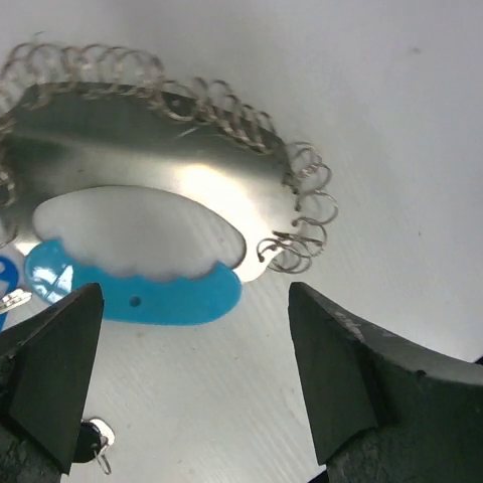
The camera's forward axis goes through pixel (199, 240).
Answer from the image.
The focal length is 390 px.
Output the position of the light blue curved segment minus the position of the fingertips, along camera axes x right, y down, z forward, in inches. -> (-1.3, 0.5, 2.5)
